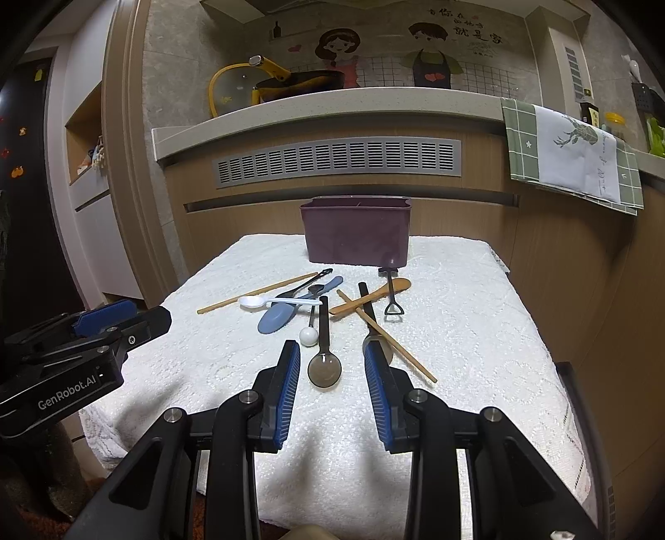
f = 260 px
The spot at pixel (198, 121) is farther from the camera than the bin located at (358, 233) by 0.27 m.
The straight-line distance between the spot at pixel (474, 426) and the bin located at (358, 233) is 0.38 m.
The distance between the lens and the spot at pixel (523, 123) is 0.33 m.
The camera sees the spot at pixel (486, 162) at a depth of 0.43 m.
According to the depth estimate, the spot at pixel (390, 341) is 0.27 m from the camera.
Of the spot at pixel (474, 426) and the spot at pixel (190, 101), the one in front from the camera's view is the spot at pixel (474, 426).
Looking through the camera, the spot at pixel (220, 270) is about 0.48 m away.
